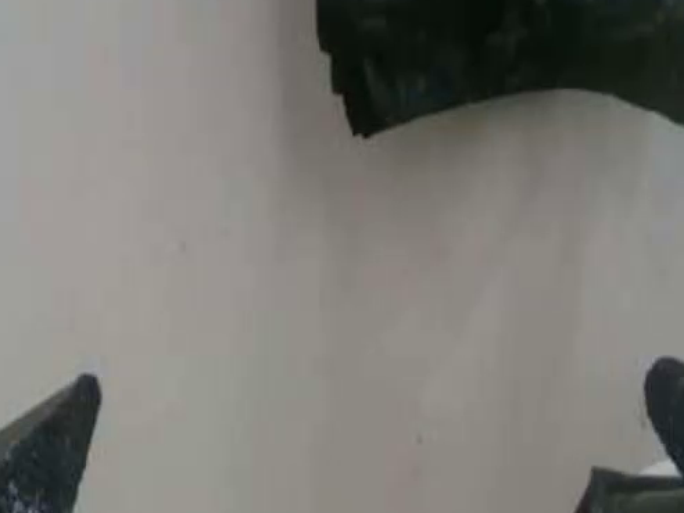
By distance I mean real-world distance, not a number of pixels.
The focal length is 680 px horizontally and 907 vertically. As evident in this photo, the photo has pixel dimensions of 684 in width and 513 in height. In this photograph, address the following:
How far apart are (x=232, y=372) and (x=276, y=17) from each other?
22.3 cm

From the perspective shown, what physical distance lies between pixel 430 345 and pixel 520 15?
22.3 centimetres

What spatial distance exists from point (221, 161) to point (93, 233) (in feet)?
0.35

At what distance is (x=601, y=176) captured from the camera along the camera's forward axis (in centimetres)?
58.2

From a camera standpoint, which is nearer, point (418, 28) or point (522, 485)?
point (418, 28)

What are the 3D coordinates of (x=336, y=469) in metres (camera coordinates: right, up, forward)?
(-0.005, -0.149, 0.616)

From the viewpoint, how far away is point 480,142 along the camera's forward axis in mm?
556

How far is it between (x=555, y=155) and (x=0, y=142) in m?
0.44

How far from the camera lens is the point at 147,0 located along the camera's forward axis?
475 millimetres

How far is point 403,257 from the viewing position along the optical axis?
57.2 centimetres

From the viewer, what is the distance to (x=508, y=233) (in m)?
0.58

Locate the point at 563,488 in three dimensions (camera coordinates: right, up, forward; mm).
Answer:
(224, -176, 669)

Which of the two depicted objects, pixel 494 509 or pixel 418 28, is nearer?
pixel 418 28

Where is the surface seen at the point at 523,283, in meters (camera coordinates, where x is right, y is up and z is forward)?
(0.160, -0.019, 0.599)

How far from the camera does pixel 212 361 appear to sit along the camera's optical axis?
56.4 cm

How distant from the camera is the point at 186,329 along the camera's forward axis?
55.1 centimetres

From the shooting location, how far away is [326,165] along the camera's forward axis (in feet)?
1.76

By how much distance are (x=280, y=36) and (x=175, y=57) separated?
0.08 metres

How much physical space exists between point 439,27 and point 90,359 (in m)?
0.33

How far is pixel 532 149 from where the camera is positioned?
1.852 feet
